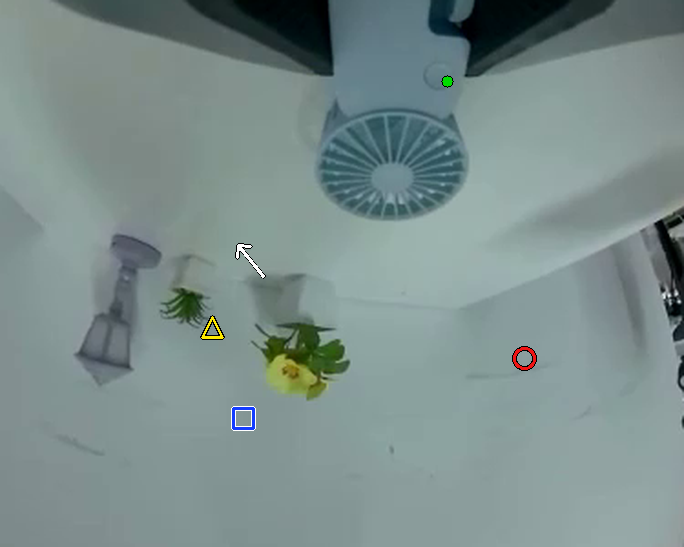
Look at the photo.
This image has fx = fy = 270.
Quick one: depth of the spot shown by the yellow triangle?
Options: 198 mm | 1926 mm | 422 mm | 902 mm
422 mm
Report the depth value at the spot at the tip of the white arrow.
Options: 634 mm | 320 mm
320 mm
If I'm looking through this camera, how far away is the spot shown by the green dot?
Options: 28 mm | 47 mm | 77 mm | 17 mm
77 mm
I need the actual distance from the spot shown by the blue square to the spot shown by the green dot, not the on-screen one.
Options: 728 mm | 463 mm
463 mm
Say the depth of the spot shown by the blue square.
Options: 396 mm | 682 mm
396 mm
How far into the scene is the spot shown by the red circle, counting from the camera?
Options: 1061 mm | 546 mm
546 mm
